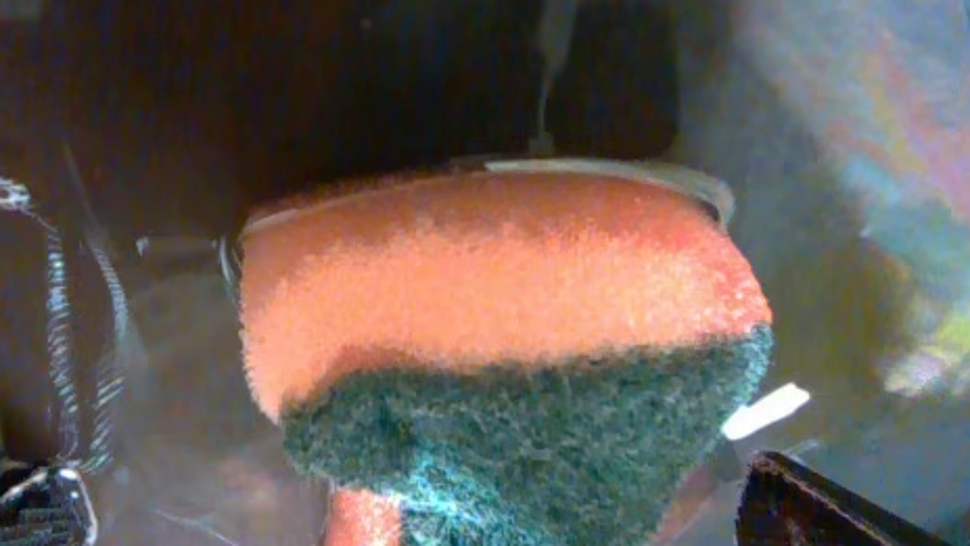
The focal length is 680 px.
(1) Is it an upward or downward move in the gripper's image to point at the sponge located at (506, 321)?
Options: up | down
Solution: up
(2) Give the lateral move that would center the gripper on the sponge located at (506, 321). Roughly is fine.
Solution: Right by 1 cm
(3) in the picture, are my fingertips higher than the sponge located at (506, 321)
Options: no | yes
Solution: no
